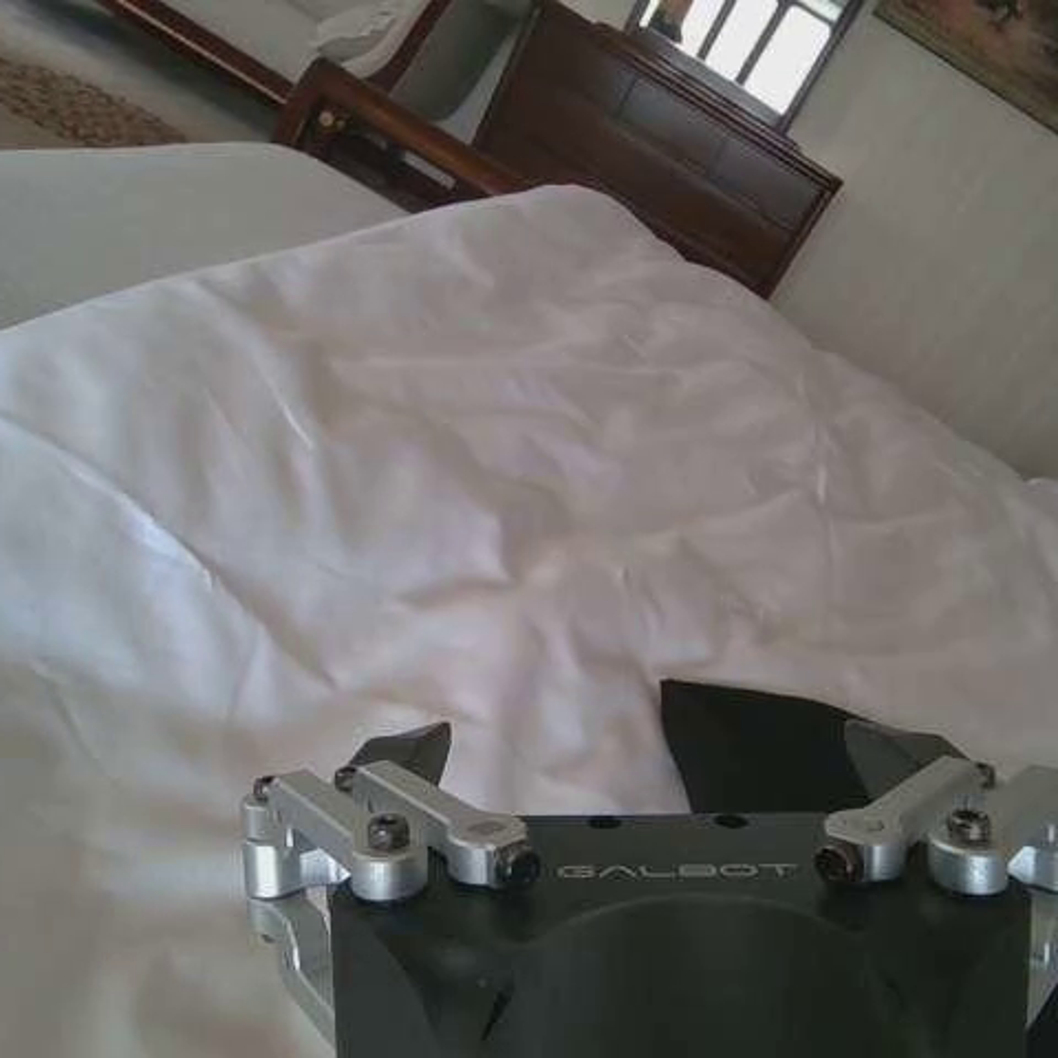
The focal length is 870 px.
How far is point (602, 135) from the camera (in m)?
2.931
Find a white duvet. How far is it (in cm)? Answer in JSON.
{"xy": [483, 468], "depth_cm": 51.5}
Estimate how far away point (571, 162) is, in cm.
298.0
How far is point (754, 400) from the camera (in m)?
0.975
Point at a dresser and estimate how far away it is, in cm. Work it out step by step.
Position in the image: (591, 109)
Opposite edges: (507, 71), (812, 224)
Apparent size = √((812 - 507)² + (224 - 71)²) = 341 px
Actual size ≈ 115.0 cm
Depth = focal length × actual size / apparent size = 870 × 115.0 / 341 = 293.4 cm
